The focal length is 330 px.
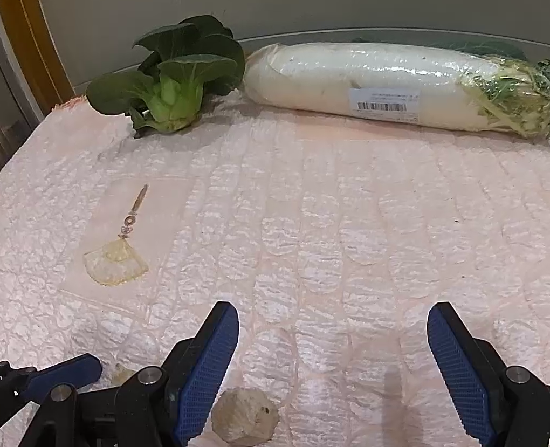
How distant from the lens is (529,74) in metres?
0.190

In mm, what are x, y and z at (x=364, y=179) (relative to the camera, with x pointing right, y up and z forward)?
(66, 33, 239)

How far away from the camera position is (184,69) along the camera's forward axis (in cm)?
29.2

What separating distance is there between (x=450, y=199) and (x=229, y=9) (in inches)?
20.79

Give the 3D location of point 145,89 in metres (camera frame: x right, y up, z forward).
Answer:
(-0.139, 0.137, 0.310)

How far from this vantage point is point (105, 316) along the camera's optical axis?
20.8 cm

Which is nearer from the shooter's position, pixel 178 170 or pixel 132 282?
pixel 132 282

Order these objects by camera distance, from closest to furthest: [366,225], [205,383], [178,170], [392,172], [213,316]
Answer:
[205,383] → [213,316] → [366,225] → [392,172] → [178,170]

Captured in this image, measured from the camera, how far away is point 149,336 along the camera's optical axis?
0.630 feet

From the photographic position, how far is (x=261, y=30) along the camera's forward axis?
0.539 meters

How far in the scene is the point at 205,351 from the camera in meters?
0.092

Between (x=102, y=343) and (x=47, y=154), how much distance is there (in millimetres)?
372

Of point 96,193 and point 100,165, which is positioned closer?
point 96,193

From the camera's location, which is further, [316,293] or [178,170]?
[178,170]

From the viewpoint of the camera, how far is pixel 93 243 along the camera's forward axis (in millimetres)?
260

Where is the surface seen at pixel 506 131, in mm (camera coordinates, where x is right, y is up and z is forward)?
(197, 82, 228)

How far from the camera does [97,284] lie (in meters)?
0.229

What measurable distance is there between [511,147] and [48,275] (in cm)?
42.4

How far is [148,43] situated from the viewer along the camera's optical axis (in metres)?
0.275

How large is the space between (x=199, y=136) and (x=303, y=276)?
202 mm

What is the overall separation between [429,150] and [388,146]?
0.113 feet

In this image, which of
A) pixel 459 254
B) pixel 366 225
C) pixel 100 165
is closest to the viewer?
pixel 459 254

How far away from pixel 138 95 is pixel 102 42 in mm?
459
